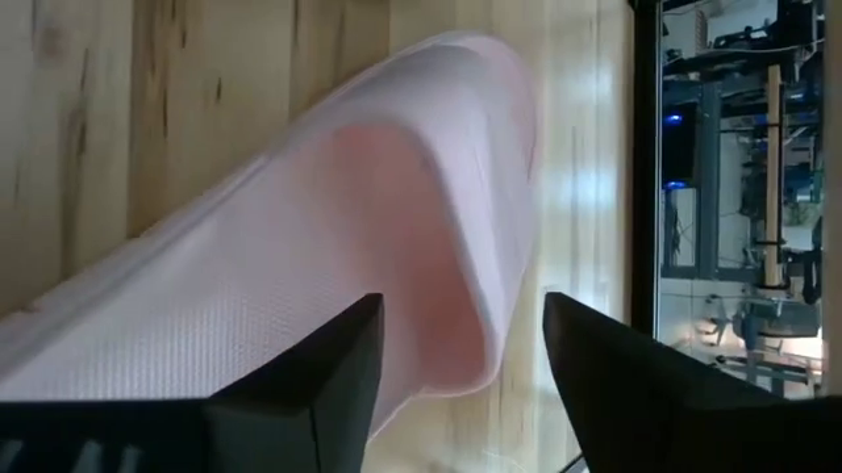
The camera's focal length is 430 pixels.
Input: teleop check: sideways distance from claw to the pink slide? I need it in centimetres. Format: JSON Use signs: + is right.
Output: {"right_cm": -2.9}
Input: Am I supposed to move up or down in my camera frame to point at the pink slide? Format: JSON
Output: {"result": "up"}
Input: Range to the pink slide? I need it in centimetres. Format: JSON
Output: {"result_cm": 15.8}
